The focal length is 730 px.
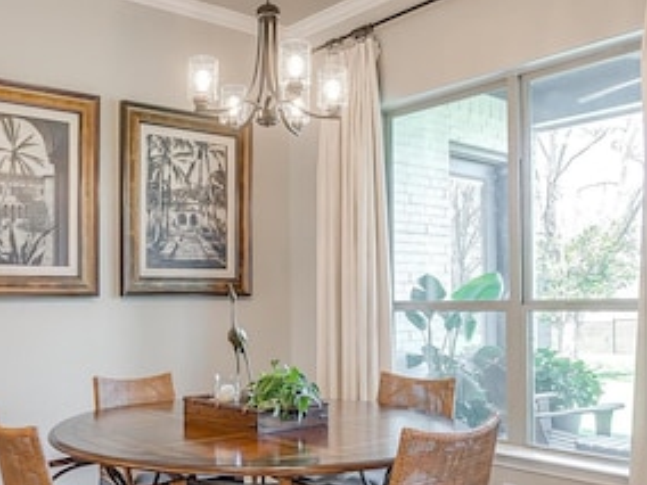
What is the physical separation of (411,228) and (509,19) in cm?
113

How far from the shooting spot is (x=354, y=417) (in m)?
2.56

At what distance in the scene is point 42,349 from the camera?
3.44m

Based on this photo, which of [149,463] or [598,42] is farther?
[598,42]

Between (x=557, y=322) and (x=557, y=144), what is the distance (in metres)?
0.81

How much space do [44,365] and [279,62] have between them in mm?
1865

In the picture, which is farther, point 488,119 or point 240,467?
point 488,119

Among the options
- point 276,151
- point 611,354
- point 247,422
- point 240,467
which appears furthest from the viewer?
point 276,151

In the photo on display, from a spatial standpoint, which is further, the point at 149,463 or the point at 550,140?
the point at 550,140

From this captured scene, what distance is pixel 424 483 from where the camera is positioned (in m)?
1.78

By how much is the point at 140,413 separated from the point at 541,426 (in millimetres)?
1906

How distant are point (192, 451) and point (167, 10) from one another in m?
2.84

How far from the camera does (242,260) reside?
168 inches

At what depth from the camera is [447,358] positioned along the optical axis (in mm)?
3868

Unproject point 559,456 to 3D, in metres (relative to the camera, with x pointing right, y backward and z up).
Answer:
(1.05, -3.35, -0.97)

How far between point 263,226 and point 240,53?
1.02 metres

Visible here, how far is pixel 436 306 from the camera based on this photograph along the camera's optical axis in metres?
3.92

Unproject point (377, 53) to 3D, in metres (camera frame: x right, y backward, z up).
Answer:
(0.27, -4.09, 0.99)

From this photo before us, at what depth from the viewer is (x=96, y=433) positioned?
2167 mm

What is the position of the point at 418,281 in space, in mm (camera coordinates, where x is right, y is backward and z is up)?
(498, -4045, -221)

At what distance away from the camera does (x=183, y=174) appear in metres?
4.04

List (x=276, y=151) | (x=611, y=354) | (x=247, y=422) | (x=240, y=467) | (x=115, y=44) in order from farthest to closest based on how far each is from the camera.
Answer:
1. (x=276, y=151)
2. (x=115, y=44)
3. (x=611, y=354)
4. (x=247, y=422)
5. (x=240, y=467)

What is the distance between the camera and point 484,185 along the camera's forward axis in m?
3.81
